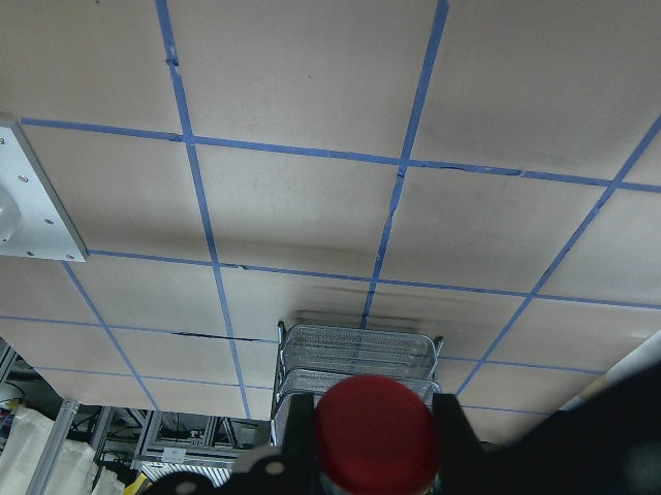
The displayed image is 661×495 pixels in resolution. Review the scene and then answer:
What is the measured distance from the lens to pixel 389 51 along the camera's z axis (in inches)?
16.98

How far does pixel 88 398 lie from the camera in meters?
1.255

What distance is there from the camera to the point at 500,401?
1056 mm

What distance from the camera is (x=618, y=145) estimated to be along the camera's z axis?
1.622 ft

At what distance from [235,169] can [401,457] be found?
0.475m

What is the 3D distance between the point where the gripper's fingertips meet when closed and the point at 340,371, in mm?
670

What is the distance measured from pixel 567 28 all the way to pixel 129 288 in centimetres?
70.9

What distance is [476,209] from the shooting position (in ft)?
1.921

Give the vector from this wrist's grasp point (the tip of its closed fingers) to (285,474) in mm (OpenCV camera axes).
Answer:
(-23, -6, -51)

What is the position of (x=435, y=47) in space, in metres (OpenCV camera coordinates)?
(0.089, -0.178, 0.426)

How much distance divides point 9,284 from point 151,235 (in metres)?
0.335

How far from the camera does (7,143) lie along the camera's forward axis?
53.6 centimetres

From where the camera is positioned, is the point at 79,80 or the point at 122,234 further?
the point at 122,234

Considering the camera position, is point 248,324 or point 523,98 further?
point 248,324

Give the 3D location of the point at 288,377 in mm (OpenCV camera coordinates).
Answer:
(-78, 221, 803)

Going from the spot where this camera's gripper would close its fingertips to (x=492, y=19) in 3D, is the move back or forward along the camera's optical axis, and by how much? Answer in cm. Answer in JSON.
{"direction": "forward", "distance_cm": 24.2}

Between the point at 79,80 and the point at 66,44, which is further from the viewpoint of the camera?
the point at 79,80

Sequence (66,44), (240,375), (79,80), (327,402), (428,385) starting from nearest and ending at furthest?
(327,402), (66,44), (79,80), (428,385), (240,375)

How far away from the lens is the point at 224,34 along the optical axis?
1.411ft

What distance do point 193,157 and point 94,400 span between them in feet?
3.254

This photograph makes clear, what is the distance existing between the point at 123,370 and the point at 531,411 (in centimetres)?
93.2

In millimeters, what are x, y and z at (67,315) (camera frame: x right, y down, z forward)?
(-496, 127, 885)

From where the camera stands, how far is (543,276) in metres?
0.684

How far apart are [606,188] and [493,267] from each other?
0.606ft

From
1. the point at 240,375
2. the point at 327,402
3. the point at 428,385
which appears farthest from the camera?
the point at 240,375

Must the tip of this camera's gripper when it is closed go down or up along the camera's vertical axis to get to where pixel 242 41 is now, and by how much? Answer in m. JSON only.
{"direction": "up", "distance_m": 0.245}

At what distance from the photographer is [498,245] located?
25.05 inches
